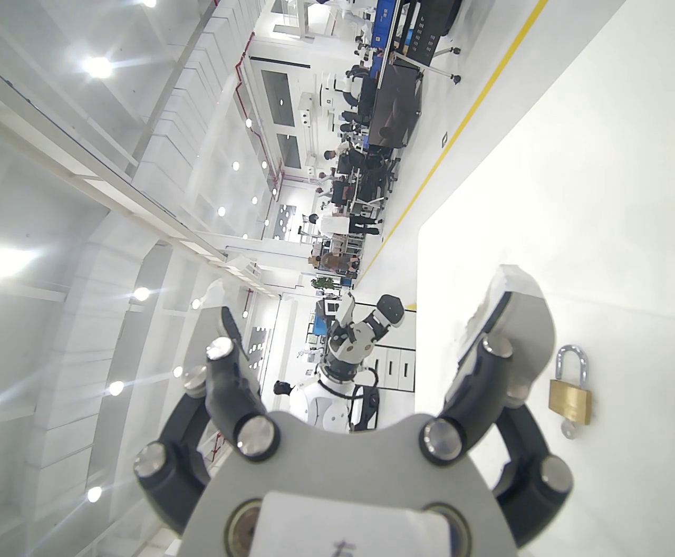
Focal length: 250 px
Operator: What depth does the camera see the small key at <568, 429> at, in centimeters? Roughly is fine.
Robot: About 25 cm.
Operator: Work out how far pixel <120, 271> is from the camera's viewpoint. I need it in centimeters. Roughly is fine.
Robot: About 299 cm.
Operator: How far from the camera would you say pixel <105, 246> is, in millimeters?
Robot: About 2725 mm.
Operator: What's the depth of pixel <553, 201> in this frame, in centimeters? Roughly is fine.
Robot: About 32 cm.
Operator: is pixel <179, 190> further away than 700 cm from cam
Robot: No.
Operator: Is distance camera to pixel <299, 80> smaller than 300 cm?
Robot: No.
